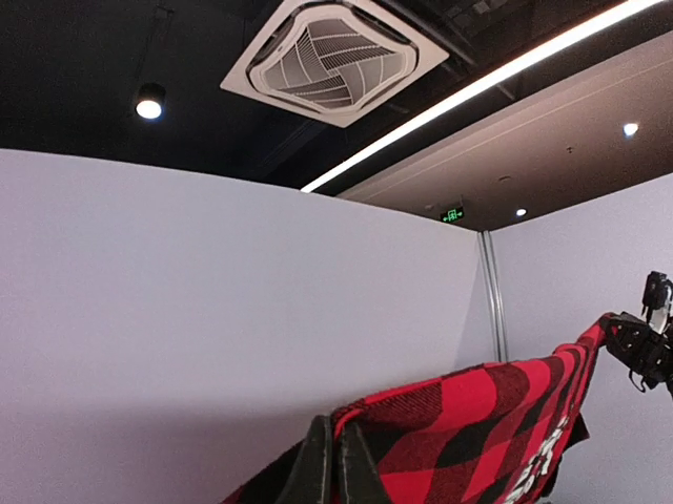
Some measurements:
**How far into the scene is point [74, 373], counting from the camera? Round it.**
Close to 12 in.

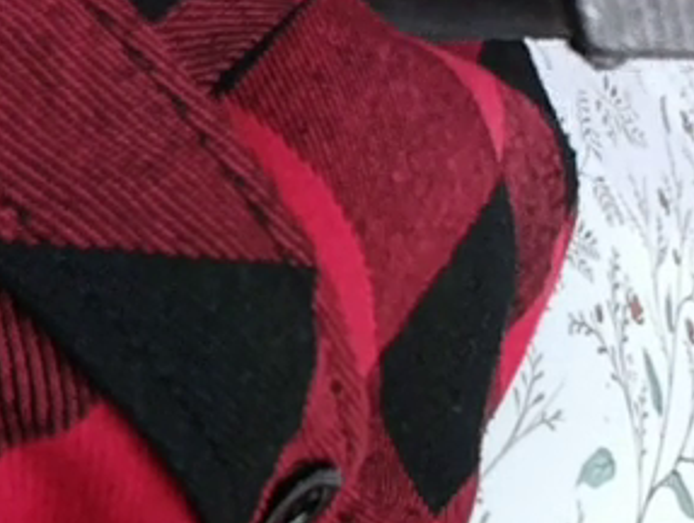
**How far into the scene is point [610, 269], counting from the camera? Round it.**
Close to 11 in.

